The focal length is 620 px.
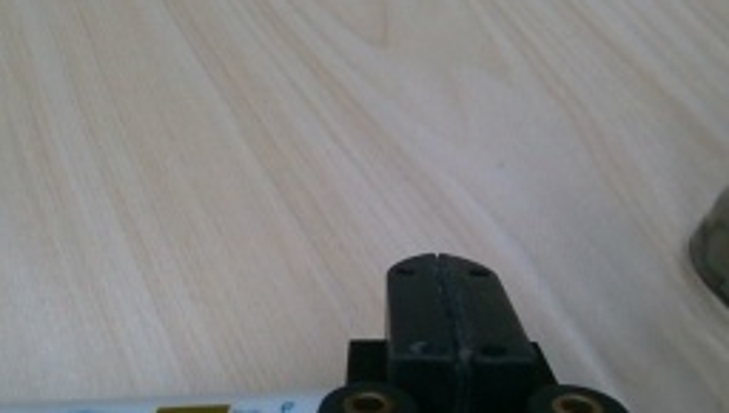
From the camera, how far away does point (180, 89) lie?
18.4 centimetres

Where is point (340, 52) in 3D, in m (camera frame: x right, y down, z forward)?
(-0.007, -0.045, 0.185)

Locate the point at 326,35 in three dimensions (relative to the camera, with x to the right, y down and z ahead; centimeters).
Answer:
(-1.1, -5.0, 18.9)

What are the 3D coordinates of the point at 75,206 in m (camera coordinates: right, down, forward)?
(-0.078, 0.000, 0.168)

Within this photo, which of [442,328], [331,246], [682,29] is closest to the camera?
[442,328]

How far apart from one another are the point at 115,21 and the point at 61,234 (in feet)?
0.25

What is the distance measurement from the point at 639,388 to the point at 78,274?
5.38 inches

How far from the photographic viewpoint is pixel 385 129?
6.69 inches

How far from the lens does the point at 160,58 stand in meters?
0.19

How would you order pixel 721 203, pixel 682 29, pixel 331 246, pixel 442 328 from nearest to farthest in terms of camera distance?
pixel 442 328 < pixel 721 203 < pixel 331 246 < pixel 682 29

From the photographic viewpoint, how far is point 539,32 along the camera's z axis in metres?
0.18

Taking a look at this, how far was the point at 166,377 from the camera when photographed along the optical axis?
0.14 m

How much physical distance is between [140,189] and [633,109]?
5.25 inches

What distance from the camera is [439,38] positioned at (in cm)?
18.4

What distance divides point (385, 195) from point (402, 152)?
0.54 inches

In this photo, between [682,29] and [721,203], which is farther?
[682,29]

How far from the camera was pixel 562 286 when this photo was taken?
14.3cm

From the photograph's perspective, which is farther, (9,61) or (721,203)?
(9,61)

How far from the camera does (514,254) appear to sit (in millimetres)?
148

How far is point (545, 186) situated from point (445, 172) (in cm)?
2.5

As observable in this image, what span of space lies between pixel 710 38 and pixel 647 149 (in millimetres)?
43

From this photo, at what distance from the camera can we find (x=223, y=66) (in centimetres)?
18.7
